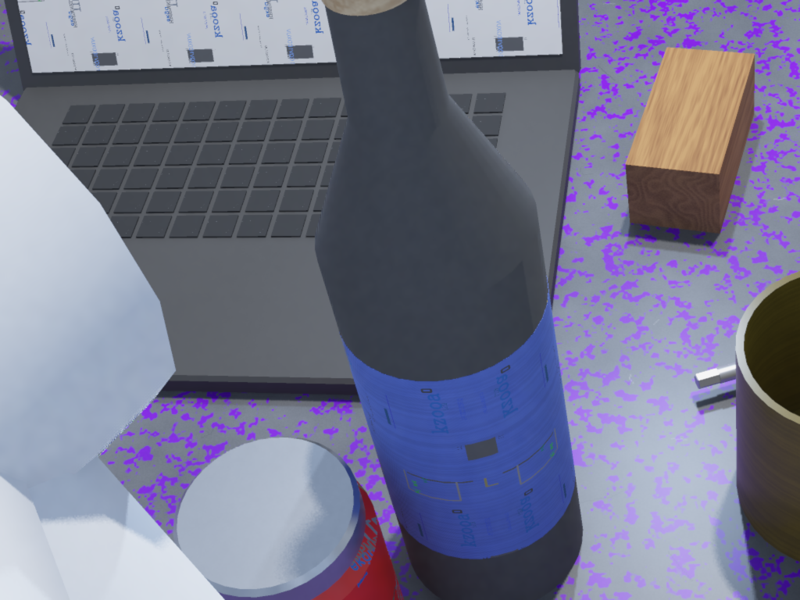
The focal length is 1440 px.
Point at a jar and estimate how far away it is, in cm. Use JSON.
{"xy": [284, 526], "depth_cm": 51.7}
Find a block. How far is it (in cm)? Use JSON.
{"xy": [691, 140], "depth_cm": 70.4}
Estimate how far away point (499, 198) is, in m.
0.457
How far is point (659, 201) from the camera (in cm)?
71.1
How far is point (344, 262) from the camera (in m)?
0.464
